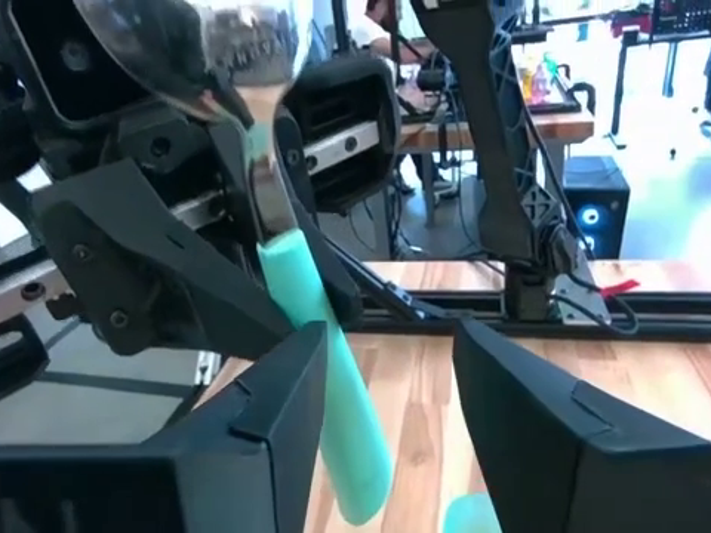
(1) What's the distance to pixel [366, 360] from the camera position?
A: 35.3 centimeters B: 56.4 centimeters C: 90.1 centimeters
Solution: B
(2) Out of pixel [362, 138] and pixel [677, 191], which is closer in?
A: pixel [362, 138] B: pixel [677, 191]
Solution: A
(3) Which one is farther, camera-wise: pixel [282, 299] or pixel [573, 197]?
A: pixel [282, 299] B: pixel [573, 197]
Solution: B
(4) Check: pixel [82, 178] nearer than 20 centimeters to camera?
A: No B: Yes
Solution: B
